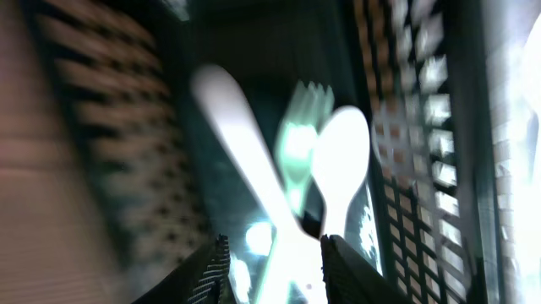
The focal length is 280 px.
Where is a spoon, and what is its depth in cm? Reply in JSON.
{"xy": [341, 159], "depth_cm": 16.2}
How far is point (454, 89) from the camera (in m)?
0.090
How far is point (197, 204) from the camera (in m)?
0.173
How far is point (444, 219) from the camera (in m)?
0.112
